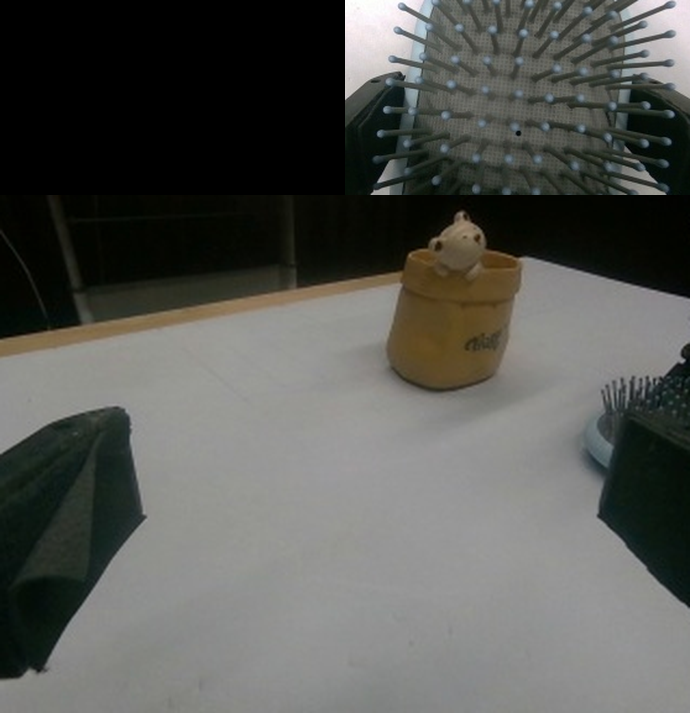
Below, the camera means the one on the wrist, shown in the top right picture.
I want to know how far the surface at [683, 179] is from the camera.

about 6.8 centimetres

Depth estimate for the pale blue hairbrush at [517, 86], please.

about 7.8 centimetres

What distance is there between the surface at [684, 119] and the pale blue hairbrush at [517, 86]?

about 4.1 centimetres

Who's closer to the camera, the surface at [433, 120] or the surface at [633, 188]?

the surface at [433, 120]

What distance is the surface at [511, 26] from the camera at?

about 7.8 centimetres

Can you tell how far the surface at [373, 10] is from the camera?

about 9.6 centimetres

